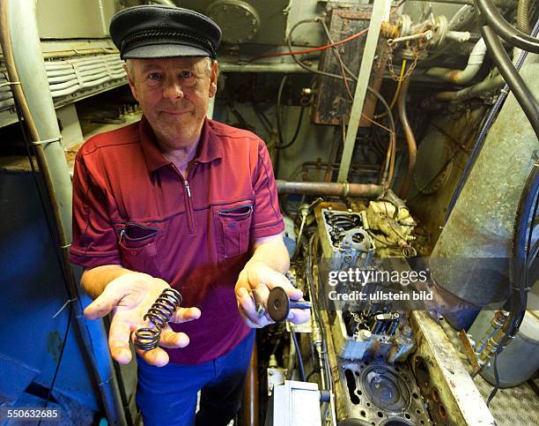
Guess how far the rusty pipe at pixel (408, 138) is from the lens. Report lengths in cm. roughly 165.0 cm
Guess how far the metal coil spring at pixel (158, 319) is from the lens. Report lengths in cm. roughly 61.3 cm
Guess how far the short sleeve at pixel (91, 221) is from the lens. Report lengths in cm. roughly 70.0 cm
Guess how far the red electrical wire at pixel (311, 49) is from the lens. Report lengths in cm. roughly 158.5 cm
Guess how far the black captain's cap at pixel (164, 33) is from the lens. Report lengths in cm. roughly 64.1 cm
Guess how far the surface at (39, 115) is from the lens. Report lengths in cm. roughly 71.8 cm
